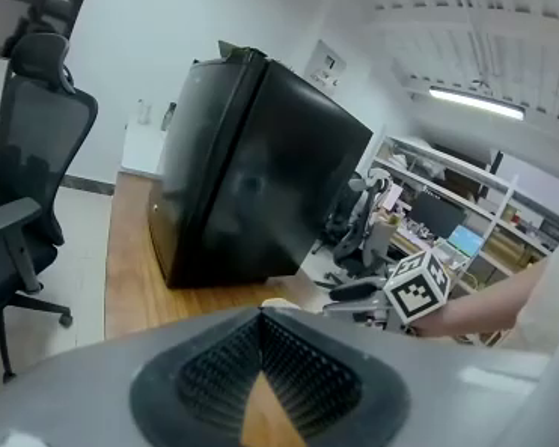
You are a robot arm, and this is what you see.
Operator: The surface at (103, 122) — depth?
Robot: About 55.3 inches
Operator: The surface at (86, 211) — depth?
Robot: About 56.1 inches
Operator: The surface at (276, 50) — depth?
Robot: About 71.8 inches
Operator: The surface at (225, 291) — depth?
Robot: About 21.0 inches
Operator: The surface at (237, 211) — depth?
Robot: About 16.9 inches
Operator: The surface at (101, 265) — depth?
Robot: About 45.2 inches
